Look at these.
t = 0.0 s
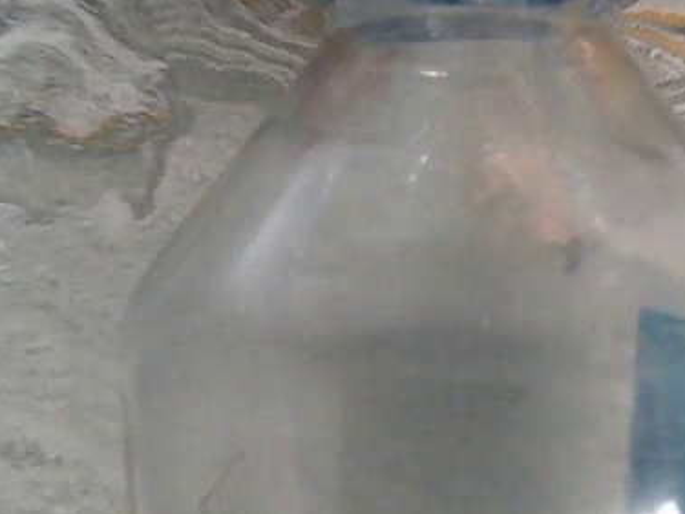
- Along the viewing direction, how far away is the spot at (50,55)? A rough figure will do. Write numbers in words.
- one hundred sixteen millimetres
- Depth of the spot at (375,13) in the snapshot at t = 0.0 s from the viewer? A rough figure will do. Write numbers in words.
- seventy-four millimetres
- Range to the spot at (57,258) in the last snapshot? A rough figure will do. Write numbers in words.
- one hundred seventeen millimetres
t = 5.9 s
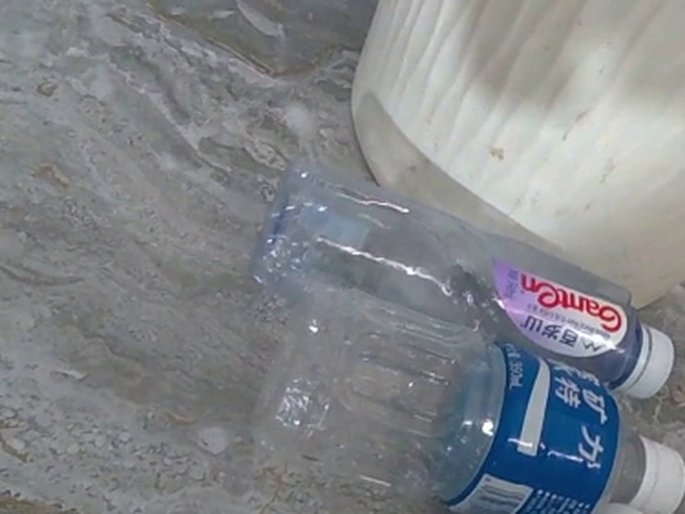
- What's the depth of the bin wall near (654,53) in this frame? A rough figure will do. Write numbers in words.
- two hundred twenty millimetres
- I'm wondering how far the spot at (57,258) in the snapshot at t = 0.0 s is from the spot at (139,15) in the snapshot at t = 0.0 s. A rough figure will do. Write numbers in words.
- thirty-nine millimetres
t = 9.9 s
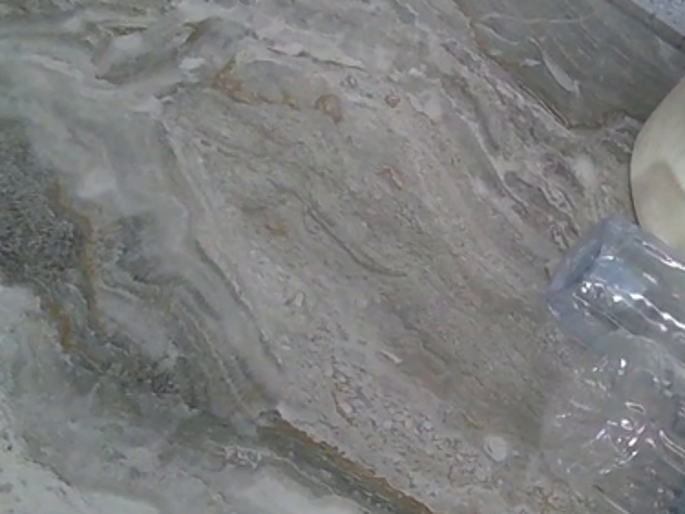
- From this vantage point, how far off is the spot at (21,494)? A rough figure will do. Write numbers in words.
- two hundred thirteen millimetres
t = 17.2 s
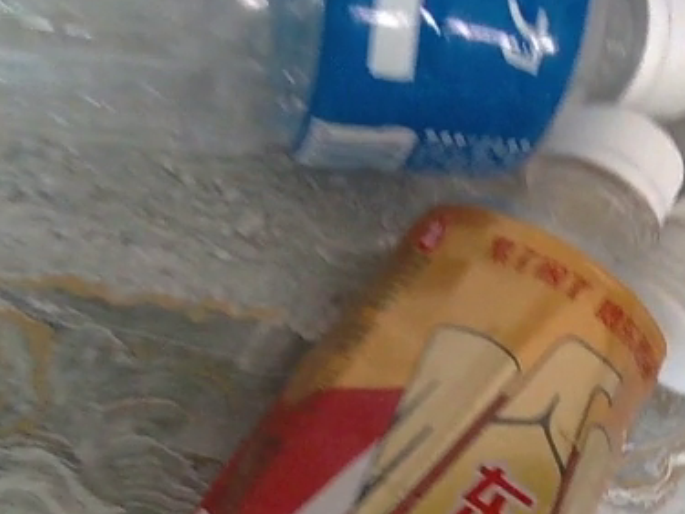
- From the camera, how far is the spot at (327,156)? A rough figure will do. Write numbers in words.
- one hundred thirty-three millimetres
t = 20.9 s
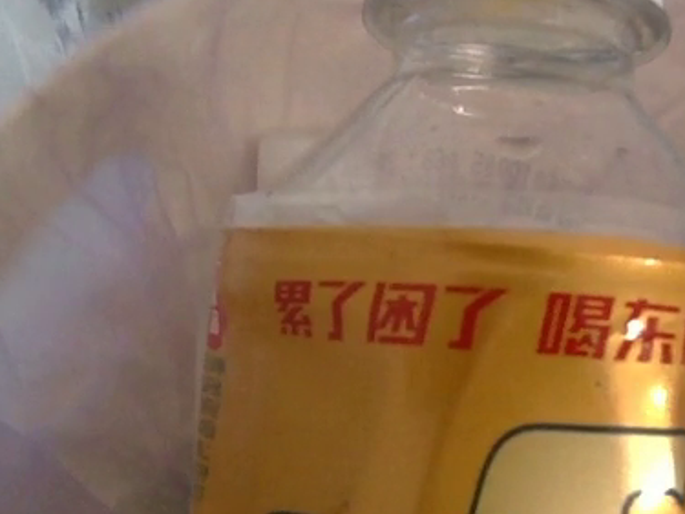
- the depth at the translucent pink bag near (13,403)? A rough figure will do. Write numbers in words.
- one hundred sixty-eight millimetres
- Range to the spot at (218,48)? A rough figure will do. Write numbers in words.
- one hundred ninety-four millimetres
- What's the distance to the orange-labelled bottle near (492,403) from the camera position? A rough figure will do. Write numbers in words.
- fifty-six millimetres
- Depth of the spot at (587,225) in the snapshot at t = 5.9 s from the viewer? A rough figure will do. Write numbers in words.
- two hundred eighty-seven millimetres
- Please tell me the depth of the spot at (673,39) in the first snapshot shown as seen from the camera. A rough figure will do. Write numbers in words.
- one hundred four millimetres
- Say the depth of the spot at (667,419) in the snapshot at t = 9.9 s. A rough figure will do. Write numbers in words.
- two hundred twenty-seven millimetres
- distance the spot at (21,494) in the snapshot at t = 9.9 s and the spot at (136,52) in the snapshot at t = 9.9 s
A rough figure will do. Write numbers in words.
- one hundred eighty millimetres
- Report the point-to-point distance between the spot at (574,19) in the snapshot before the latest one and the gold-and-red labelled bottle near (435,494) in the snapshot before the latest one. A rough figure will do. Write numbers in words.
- eighty-three millimetres
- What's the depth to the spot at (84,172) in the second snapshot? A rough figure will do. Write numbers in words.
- three hundred ten millimetres
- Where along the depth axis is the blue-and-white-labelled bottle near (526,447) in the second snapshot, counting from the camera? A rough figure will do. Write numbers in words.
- two hundred twenty-eight millimetres
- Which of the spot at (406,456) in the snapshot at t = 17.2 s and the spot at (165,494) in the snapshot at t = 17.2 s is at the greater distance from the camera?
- the spot at (165,494) in the snapshot at t = 17.2 s
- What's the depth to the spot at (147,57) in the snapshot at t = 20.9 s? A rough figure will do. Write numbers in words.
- one hundred eighty-two millimetres
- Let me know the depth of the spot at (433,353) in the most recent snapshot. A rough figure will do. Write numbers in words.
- fifty-seven millimetres
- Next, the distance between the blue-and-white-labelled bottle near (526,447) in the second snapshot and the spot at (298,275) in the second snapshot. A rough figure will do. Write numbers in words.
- one hundred two millimetres
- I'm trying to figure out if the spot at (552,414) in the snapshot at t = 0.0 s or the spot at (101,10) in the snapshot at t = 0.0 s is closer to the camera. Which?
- the spot at (552,414) in the snapshot at t = 0.0 s
